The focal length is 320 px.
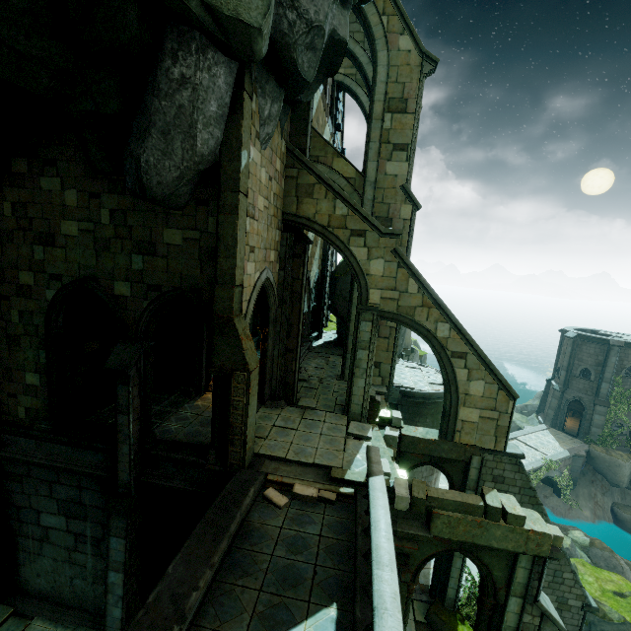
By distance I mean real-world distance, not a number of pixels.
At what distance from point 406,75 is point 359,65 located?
18.8 feet

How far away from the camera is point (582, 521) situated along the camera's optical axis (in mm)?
26344

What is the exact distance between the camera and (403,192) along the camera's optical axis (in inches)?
598

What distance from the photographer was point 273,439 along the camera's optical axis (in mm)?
10820

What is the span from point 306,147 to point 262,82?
3.55 metres

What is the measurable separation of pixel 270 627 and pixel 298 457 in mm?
4732

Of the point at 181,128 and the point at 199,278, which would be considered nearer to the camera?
the point at 181,128

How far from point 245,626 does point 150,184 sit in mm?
9184

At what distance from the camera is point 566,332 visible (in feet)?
104

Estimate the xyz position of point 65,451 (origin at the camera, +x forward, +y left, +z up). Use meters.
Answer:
(10.25, 8.12, -4.40)

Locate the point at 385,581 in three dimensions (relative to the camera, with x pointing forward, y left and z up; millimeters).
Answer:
(4547, -1016, -3829)

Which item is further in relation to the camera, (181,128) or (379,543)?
(181,128)

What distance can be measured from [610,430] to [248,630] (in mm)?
36775

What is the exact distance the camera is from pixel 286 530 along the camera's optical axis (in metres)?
7.27

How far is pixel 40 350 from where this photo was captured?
32.6 ft

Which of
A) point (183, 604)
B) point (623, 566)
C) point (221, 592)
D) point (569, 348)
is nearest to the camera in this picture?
point (183, 604)

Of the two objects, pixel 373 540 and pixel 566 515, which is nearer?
pixel 373 540

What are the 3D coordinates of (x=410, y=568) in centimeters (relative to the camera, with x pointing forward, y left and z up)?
(915, -276, -733)

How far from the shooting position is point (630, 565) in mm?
21828

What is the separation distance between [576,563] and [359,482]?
19.9 metres

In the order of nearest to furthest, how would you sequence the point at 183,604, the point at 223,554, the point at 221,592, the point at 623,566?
1. the point at 183,604
2. the point at 221,592
3. the point at 223,554
4. the point at 623,566

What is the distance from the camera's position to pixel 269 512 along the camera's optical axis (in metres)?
7.84

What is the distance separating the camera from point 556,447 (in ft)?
91.7
